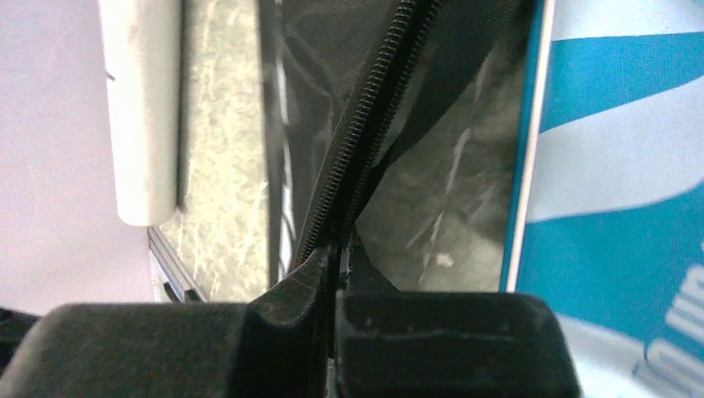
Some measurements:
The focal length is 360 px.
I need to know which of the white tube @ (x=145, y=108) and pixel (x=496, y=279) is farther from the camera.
The white tube @ (x=145, y=108).
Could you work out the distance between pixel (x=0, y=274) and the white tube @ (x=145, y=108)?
0.384 metres.
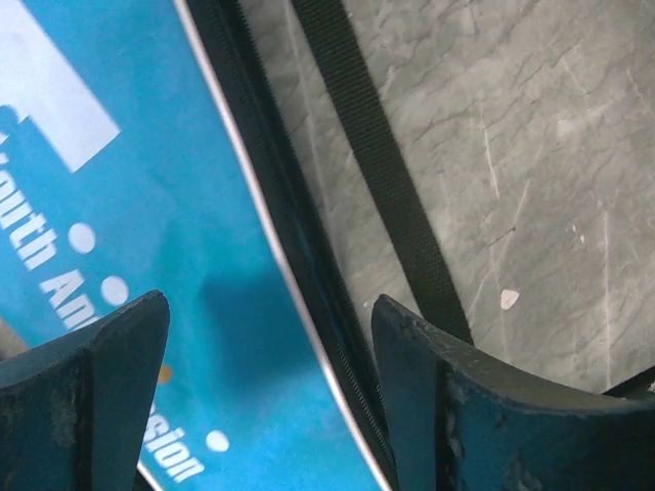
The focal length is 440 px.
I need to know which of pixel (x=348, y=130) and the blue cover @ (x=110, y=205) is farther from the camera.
Pixel (x=348, y=130).
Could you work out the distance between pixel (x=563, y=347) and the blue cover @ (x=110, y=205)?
0.221 metres.
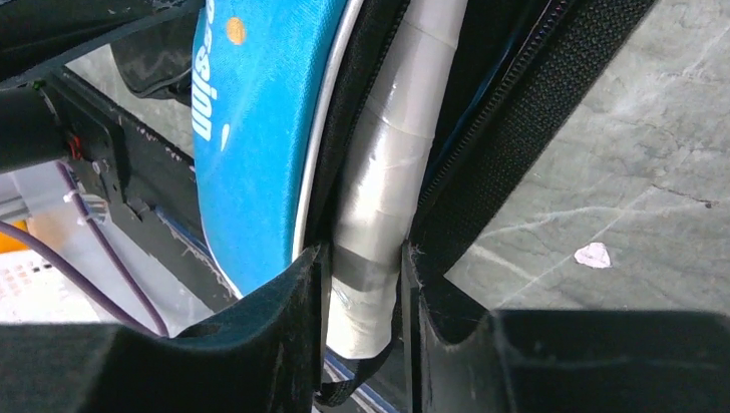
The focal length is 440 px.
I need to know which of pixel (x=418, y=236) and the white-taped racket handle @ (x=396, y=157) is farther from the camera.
Pixel (x=418, y=236).
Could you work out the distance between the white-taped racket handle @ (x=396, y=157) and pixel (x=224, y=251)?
0.111 metres.
